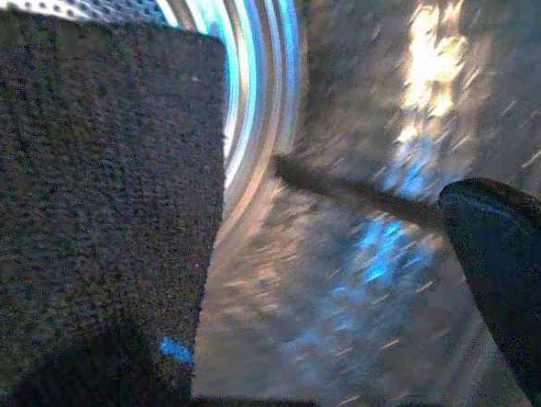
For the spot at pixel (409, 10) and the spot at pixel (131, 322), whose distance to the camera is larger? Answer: Comparing the spot at pixel (409, 10) with the spot at pixel (131, 322), the object at greater depth is the spot at pixel (409, 10).
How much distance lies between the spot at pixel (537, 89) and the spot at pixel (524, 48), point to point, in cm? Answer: The straight-line distance between the spot at pixel (537, 89) and the spot at pixel (524, 48) is 4.0 cm.
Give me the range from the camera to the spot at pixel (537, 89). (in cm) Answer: The distance from the camera to the spot at pixel (537, 89) is 34.1 cm.
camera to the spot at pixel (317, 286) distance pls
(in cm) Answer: The estimated depth of the spot at pixel (317, 286) from the camera is 41.5 cm.
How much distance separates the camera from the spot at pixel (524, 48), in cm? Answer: From the viewpoint of this photo, the spot at pixel (524, 48) is 34.1 cm away.
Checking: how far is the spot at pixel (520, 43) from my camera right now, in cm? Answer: The scene depth at the spot at pixel (520, 43) is 34.2 cm.
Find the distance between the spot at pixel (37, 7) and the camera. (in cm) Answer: From the lens, the spot at pixel (37, 7) is about 38.1 cm away.
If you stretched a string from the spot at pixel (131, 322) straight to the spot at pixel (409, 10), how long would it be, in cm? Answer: The spot at pixel (131, 322) and the spot at pixel (409, 10) sit about 41.8 cm from each other.
